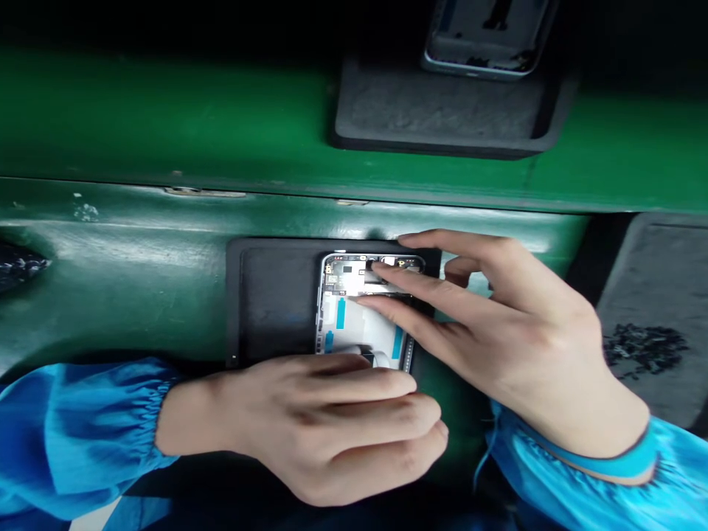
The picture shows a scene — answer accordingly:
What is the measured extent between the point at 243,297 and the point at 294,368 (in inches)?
3.00

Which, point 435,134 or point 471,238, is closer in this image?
point 471,238

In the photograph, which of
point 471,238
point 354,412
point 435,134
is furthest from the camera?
point 435,134

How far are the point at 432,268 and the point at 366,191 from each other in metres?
0.093

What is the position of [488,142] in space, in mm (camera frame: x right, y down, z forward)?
(89, -117, 197)

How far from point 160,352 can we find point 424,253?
0.247 meters

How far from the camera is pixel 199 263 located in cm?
16.2

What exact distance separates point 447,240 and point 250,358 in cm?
18.7

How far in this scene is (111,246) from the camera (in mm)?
136

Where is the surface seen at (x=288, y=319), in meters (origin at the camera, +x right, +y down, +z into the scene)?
(-0.053, 0.059, 0.184)

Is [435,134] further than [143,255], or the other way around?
[435,134]

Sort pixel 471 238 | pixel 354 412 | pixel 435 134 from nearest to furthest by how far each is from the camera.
pixel 354 412 < pixel 471 238 < pixel 435 134

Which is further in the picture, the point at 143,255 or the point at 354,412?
the point at 143,255

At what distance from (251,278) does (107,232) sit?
12.8cm

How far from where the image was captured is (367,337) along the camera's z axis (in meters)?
0.203

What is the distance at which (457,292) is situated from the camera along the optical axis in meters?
0.145

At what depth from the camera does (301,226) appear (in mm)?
180

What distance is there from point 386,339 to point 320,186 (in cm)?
17.4

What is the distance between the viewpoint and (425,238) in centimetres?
15.7

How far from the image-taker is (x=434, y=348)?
166 millimetres

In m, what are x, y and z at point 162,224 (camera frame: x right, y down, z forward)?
(-0.147, -0.043, 0.144)

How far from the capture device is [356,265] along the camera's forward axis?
0.588 feet

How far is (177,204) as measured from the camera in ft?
0.471
